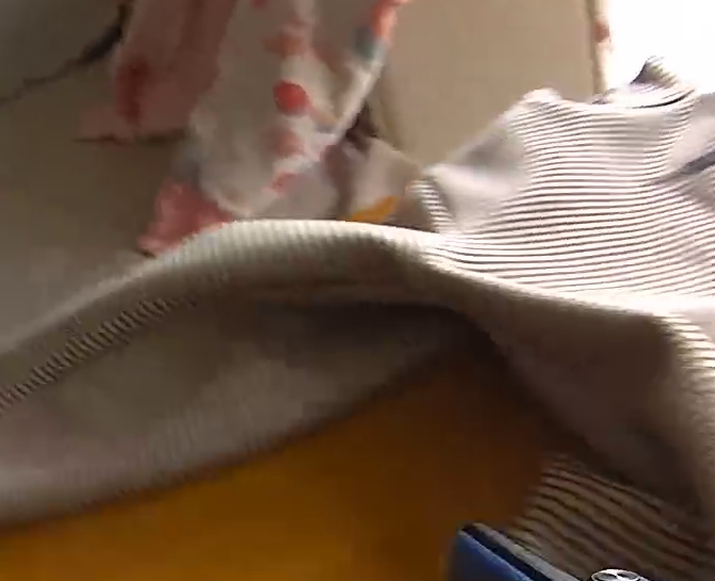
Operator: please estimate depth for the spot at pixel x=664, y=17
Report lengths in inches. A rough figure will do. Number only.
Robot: 76
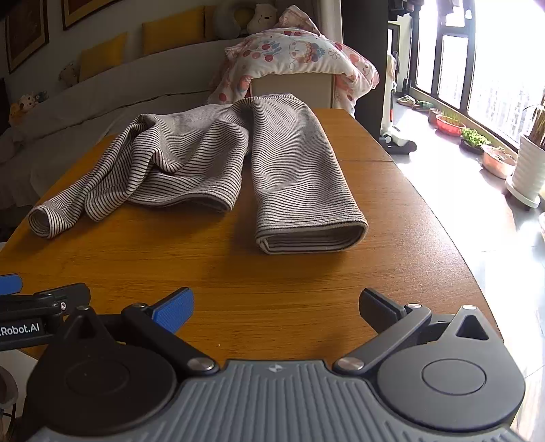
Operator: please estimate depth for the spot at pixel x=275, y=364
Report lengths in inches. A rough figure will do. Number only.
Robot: 2
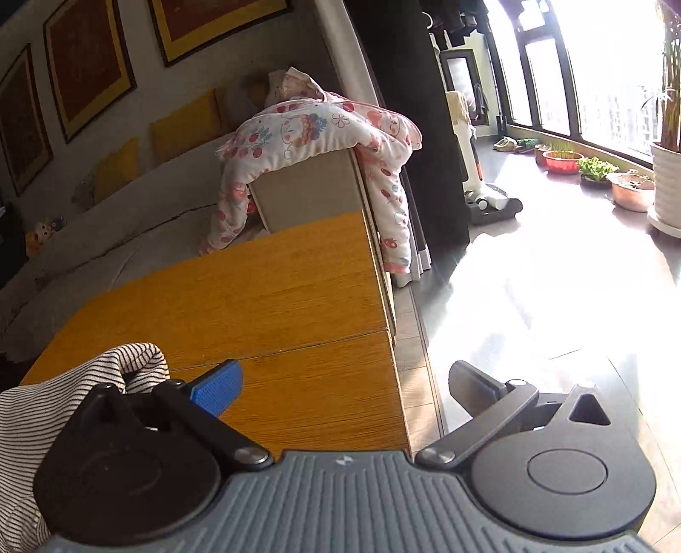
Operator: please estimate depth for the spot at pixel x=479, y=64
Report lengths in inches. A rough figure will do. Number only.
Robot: 108
